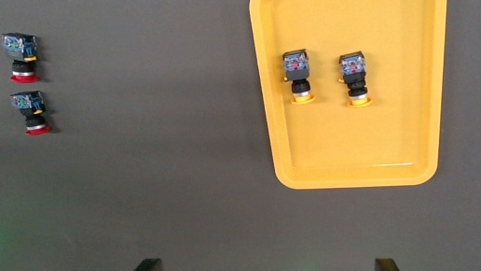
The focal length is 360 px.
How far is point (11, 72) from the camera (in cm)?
63.8
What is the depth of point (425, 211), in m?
0.646
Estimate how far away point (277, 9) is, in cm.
52.5
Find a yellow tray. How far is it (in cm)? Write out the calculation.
Pixel: (383, 12)
Endpoints: (262, 91), (441, 70)
Apparent size = sqrt((441 - 262)**2 + (91 - 70)**2) = 180 px
Actual size ~ 26.2 cm
Distance = focal length * actual size / apparent size = 360 * 26.2 / 180 = 52.4 cm
